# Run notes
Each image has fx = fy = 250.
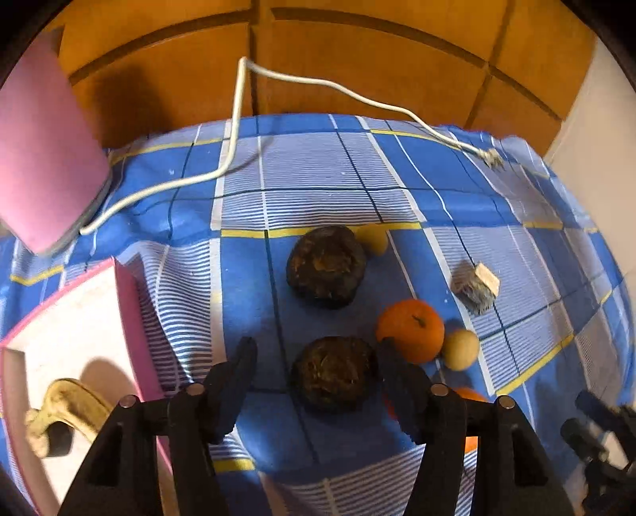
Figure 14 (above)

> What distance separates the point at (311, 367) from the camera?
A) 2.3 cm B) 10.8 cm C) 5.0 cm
B
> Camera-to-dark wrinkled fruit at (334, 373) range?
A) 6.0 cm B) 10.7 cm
B
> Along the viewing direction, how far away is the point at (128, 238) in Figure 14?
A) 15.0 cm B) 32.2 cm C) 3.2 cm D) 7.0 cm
A
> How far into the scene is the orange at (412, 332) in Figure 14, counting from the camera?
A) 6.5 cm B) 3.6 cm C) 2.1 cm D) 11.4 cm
D
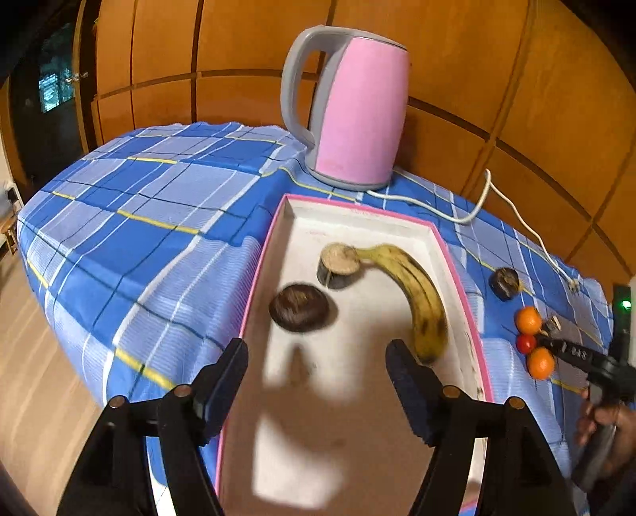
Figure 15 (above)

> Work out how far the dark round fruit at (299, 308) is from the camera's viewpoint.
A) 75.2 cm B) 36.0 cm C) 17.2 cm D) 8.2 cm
C
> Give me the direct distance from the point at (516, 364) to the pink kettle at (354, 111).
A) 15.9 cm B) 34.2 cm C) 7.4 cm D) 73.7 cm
B
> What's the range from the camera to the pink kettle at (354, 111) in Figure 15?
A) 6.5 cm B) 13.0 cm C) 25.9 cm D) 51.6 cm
C
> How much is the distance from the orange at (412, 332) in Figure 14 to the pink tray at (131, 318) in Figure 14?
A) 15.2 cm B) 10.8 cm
A
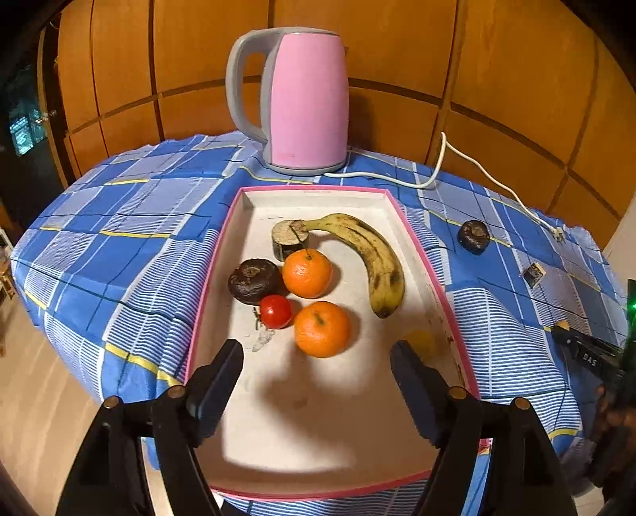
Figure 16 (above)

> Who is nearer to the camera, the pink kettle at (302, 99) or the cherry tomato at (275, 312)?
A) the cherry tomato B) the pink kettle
A
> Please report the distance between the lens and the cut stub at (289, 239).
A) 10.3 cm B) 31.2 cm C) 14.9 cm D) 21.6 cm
D
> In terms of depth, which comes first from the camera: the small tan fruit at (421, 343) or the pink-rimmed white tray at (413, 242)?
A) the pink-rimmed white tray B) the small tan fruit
B
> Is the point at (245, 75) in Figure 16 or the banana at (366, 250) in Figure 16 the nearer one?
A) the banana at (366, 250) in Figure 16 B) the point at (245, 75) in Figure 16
A
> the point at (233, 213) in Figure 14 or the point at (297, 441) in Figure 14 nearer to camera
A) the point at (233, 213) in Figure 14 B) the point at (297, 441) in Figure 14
B
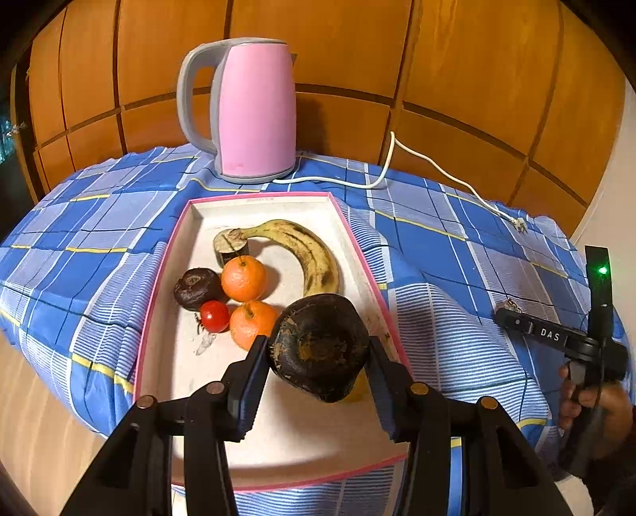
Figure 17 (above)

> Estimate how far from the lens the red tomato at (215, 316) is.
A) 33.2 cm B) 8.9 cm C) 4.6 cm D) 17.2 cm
D
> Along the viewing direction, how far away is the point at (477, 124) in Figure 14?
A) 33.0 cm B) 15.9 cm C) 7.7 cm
A
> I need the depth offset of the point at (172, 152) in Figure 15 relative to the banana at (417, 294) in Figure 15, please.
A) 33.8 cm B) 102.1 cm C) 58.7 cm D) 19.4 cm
D
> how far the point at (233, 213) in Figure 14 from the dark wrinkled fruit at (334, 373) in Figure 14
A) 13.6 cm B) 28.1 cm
A
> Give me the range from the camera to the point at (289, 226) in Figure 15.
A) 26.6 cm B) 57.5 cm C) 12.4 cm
A
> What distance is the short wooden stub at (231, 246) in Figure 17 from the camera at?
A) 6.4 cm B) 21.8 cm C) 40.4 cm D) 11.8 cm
B
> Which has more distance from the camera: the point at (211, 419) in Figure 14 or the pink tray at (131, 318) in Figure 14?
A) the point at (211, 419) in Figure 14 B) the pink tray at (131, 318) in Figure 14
B
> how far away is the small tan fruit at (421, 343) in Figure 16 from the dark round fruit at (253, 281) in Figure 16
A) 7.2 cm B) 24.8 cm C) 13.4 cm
C
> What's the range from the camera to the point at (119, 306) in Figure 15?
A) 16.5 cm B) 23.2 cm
A
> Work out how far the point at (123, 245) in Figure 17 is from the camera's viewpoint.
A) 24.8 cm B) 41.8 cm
A
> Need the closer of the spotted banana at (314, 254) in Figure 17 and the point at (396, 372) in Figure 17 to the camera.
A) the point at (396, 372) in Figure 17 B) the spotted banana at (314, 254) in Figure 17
A
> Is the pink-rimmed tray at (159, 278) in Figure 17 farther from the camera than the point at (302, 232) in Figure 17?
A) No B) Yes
A
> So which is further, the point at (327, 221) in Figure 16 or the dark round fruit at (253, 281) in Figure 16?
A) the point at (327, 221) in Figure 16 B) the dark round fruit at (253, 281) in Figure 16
A
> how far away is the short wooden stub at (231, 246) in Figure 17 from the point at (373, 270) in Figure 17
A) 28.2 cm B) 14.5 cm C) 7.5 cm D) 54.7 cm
B
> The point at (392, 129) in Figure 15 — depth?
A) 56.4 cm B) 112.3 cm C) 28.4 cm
C
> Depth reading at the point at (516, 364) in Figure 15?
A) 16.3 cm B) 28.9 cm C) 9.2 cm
A
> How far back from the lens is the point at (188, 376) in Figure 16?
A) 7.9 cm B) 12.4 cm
B
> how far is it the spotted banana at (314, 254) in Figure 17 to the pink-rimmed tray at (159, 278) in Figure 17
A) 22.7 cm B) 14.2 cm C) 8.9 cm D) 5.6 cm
B
